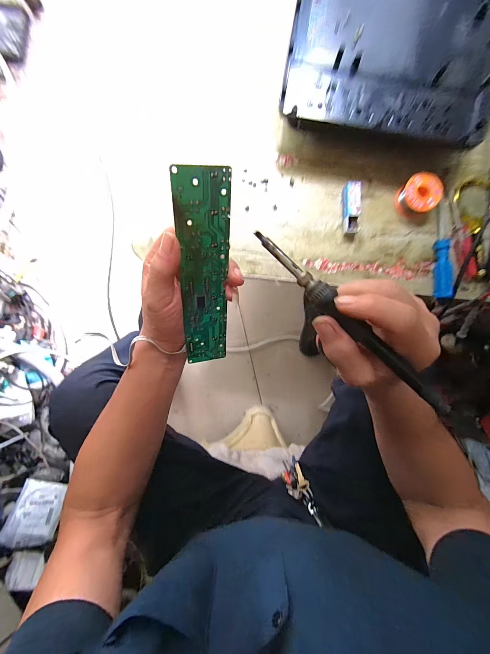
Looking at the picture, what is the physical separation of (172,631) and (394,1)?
76.7 cm

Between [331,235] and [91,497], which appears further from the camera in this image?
[331,235]

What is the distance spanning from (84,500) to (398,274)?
0.521m

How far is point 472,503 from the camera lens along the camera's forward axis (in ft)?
1.001

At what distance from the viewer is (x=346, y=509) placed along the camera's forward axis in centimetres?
42.1

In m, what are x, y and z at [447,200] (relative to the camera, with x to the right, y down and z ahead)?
(0.322, -0.202, 0.431)

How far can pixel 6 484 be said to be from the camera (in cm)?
77.7

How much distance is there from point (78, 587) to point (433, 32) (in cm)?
77.1

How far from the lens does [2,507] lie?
753 mm

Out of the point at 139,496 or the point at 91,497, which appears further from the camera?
the point at 139,496

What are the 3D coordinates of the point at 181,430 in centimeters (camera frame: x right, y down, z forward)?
(-20.4, 33.5, 87.3)

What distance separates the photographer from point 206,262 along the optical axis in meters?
0.250

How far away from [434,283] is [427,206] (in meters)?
0.117

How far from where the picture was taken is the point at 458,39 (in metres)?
0.371

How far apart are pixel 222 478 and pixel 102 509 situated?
0.241 m

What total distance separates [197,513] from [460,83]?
0.754 meters

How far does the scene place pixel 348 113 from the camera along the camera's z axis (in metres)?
0.383

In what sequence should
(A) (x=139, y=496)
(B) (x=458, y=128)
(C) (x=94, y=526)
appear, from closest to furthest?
(C) (x=94, y=526) < (A) (x=139, y=496) < (B) (x=458, y=128)

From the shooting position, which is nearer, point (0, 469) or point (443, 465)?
point (443, 465)

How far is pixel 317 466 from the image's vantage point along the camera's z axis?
47.5 centimetres

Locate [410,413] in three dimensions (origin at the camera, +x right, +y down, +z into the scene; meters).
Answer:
(0.180, 0.094, 0.295)

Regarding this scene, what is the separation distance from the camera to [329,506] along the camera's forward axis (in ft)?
1.466

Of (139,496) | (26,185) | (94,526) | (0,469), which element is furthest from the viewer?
(26,185)
